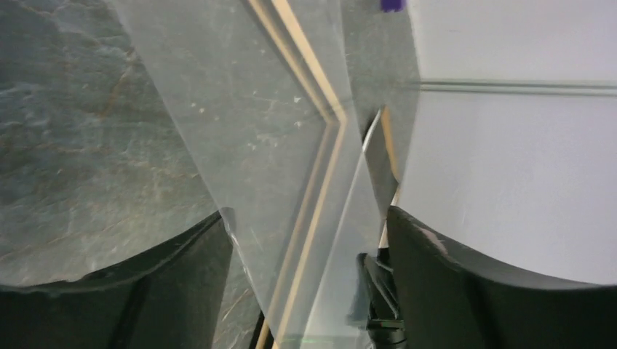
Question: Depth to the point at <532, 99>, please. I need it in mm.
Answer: 803

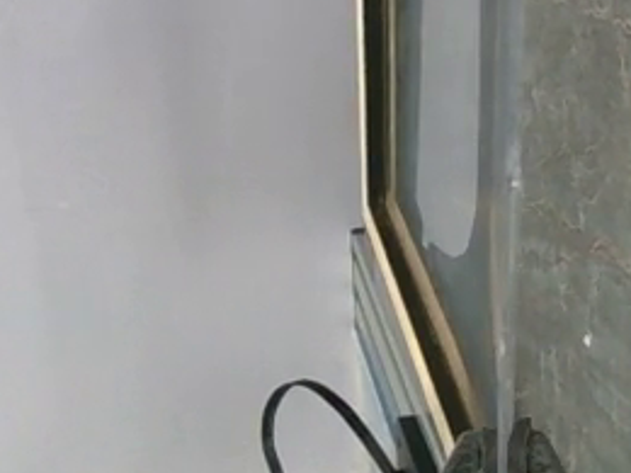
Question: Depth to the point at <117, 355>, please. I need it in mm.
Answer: 773

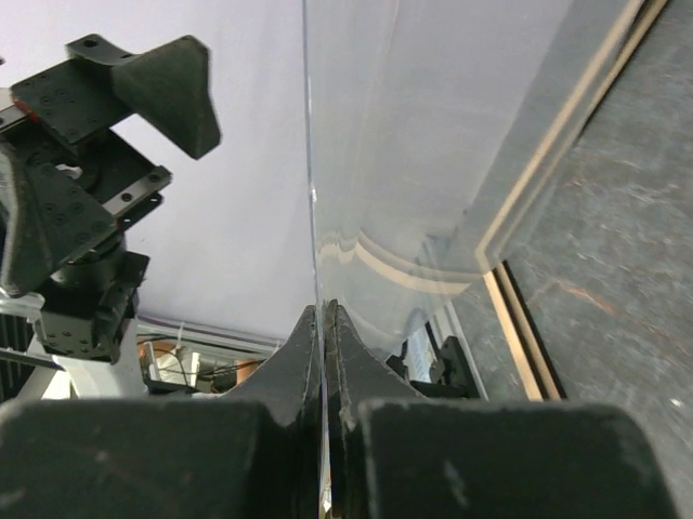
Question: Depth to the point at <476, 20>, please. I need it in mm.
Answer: 430

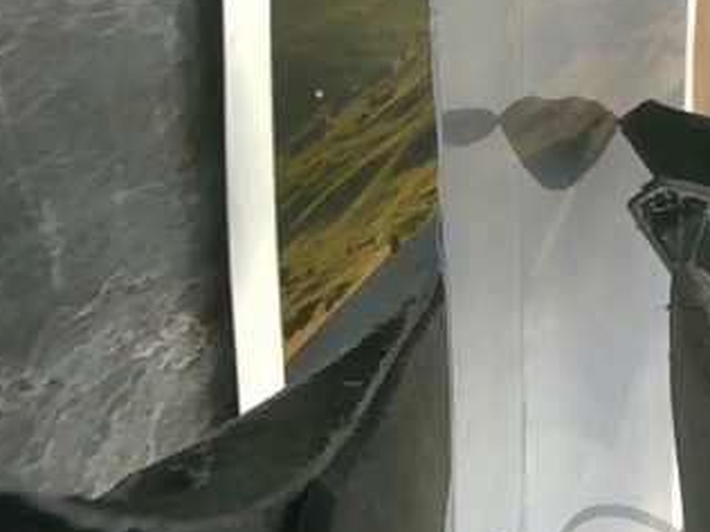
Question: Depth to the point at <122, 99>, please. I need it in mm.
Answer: 146

